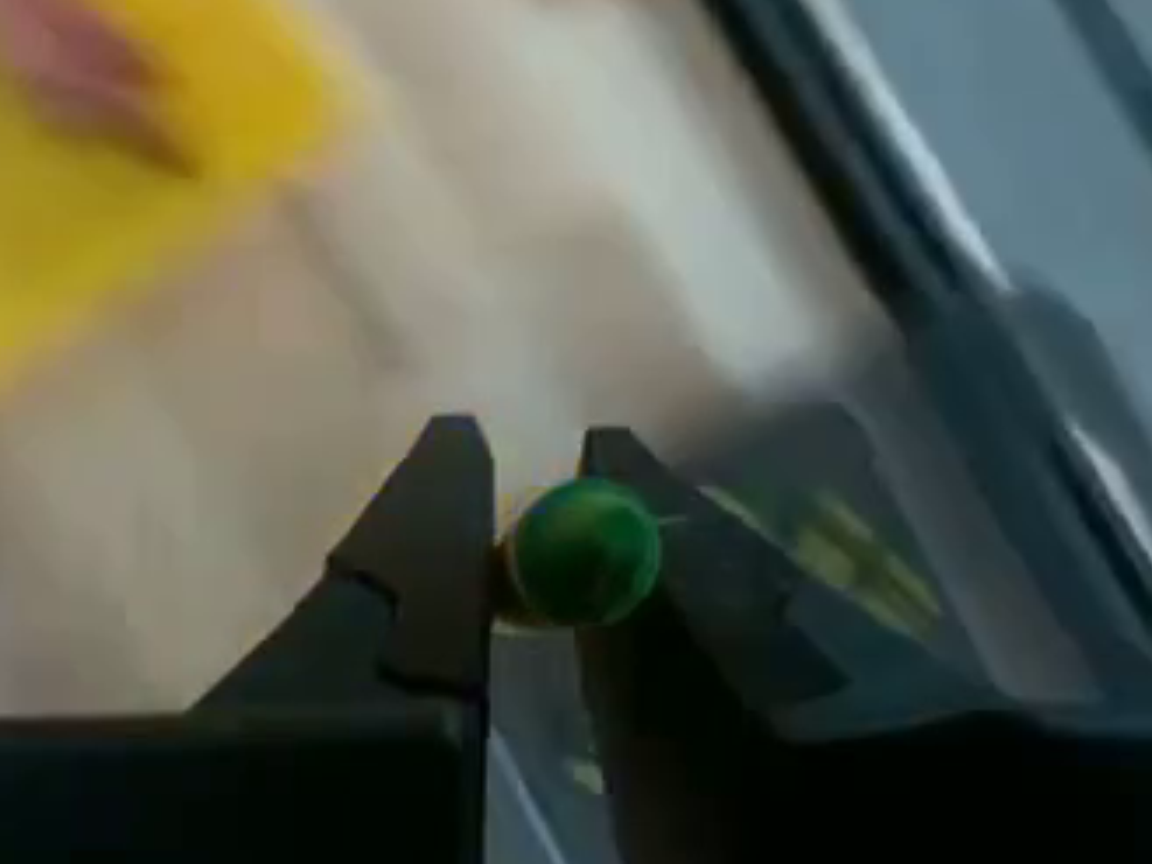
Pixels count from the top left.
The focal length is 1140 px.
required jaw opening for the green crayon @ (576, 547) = 1.0cm
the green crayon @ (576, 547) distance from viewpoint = 7.6cm
